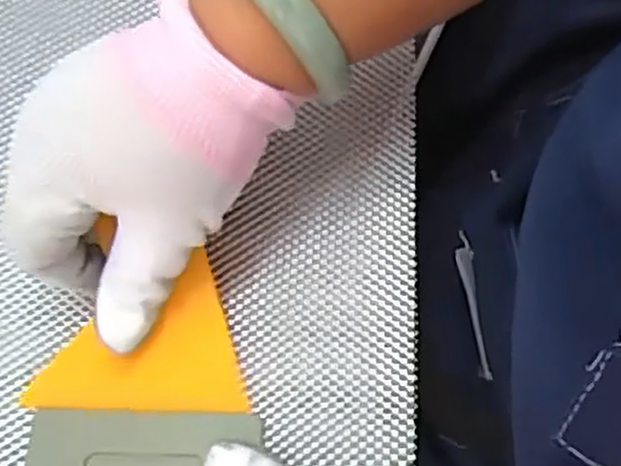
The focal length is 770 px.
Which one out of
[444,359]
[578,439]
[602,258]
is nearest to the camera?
[578,439]

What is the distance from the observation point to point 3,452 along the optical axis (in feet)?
0.96

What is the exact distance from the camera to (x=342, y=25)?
0.27 meters

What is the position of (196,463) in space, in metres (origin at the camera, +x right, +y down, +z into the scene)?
(-0.042, 0.086, 0.287)

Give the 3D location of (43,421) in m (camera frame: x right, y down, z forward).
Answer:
(-0.099, 0.070, 0.291)

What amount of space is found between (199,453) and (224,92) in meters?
0.13

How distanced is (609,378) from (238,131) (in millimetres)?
149

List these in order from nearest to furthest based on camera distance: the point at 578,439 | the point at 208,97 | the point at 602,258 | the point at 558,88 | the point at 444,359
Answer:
the point at 578,439
the point at 602,258
the point at 208,97
the point at 444,359
the point at 558,88

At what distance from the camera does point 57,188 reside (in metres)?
0.26

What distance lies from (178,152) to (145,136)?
0.45 inches

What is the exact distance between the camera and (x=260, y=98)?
0.27 metres

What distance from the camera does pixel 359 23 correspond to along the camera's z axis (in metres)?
0.27

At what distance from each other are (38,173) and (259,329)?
0.327ft

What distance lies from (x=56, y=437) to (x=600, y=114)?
22.5 centimetres

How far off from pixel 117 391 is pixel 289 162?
0.375 ft

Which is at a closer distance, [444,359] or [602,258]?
[602,258]

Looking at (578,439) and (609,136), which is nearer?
(578,439)

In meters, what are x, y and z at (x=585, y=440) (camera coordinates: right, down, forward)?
(0.064, 0.048, 0.170)

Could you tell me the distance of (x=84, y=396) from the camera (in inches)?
11.59

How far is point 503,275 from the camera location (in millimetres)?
329

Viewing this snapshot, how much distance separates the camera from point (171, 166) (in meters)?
0.26

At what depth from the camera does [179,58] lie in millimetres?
258
